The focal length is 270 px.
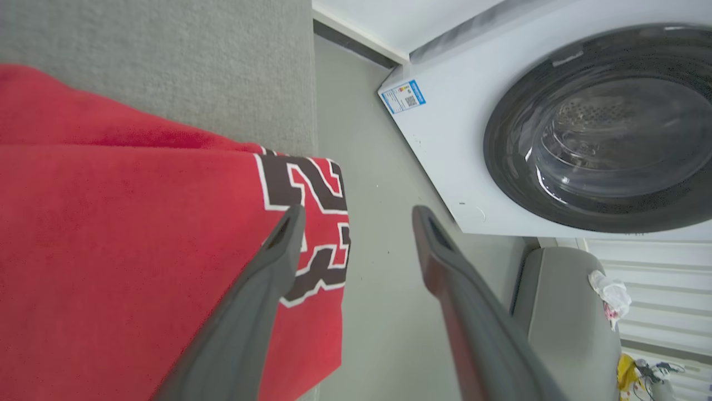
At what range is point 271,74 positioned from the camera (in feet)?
0.65

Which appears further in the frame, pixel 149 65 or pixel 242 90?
pixel 242 90

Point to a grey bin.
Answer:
(567, 312)

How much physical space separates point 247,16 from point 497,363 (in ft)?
0.74

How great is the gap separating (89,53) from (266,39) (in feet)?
0.36

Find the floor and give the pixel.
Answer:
(378, 167)

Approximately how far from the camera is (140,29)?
0.417 ft

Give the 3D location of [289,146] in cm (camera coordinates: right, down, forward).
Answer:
(-5.0, -3.8, 20.8)

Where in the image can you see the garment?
(128, 240)

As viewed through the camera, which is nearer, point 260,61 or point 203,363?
point 203,363

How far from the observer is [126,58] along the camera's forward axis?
122 millimetres

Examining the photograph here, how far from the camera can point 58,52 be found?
104 mm

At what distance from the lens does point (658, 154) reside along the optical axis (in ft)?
1.55

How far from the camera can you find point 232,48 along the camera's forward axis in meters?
0.17

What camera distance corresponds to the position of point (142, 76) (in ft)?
0.42

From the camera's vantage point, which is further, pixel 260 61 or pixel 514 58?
pixel 514 58

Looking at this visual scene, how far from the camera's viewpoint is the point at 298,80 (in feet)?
0.72

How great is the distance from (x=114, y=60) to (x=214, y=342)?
0.14 metres

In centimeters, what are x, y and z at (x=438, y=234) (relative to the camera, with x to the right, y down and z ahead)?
(2.7, 1.2, 9.0)

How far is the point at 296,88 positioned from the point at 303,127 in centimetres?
3.1
